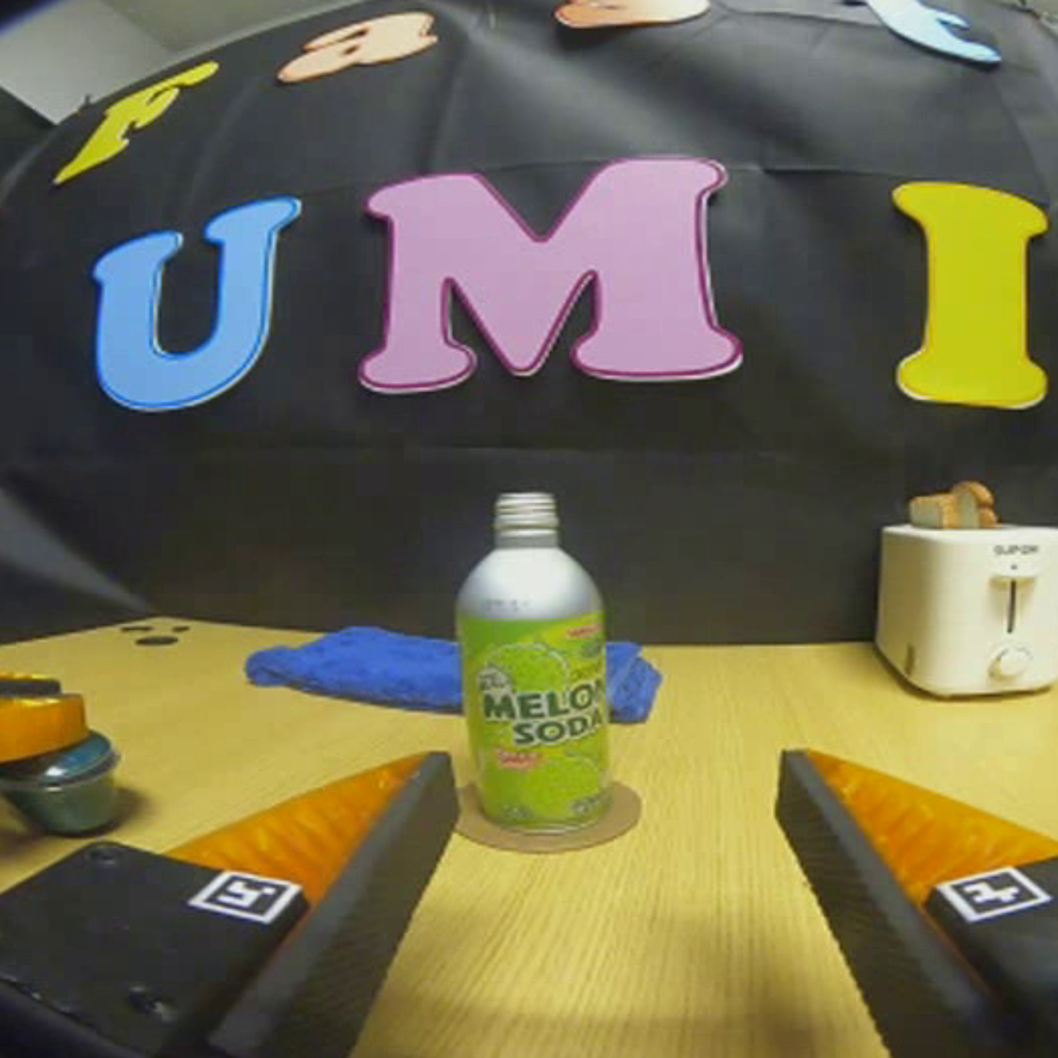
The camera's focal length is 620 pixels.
<question>Set the gripper width for the green label: how wide is it?</question>
<answer>roughly 5.9cm</answer>
<question>Tell me how far into the scene the round brown coaster sits, measured from the camera.</question>
<answer>roughly 24.2cm</answer>
